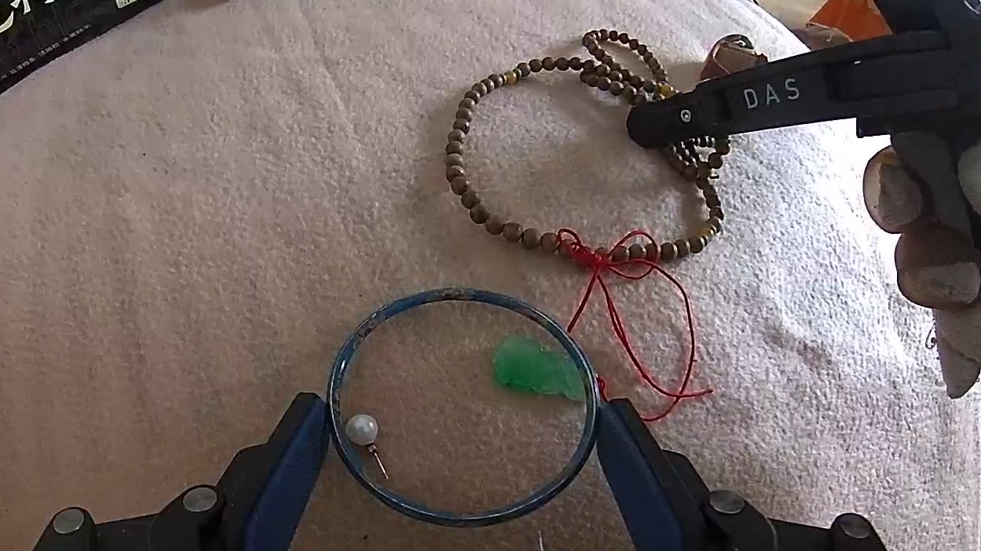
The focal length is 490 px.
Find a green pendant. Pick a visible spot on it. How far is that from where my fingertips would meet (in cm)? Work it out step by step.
Where the fingertips would meet: pixel (458, 405), depth ≈ 13.1 cm
Green pendant: pixel (525, 366), depth ≈ 13.9 cm
Forward = object depth − fingertip depth = 13.9 − 13.1 = 0.8 cm
Right of the fingertips ≈ 2.0 cm
Down from the fingertips ≈ -0.9 cm
Straight-line distance = √(forward² + right² + down²) = √(0.8² + 2.0² + (-0.9)²) = 2.3 cm
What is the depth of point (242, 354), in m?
0.132
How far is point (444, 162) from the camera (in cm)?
17.7
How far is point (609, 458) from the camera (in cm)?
10.5
